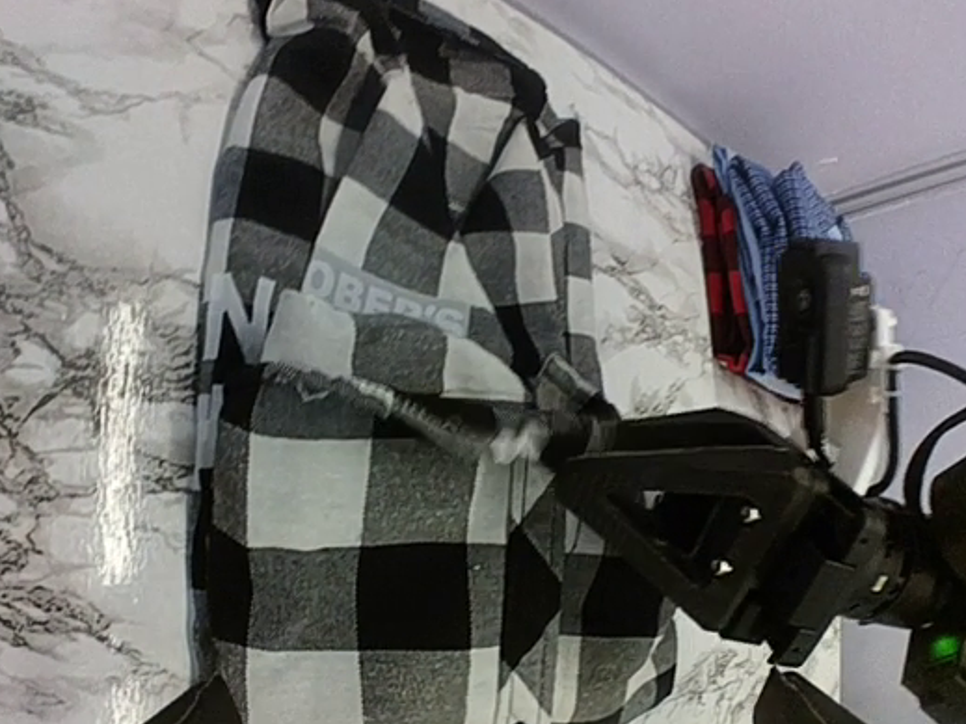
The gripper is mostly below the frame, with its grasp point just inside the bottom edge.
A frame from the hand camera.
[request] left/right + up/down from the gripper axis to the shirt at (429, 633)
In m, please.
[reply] Left: 0.023m / down: 0.075m.
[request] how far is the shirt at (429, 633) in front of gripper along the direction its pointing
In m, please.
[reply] Approx. 0.092m.
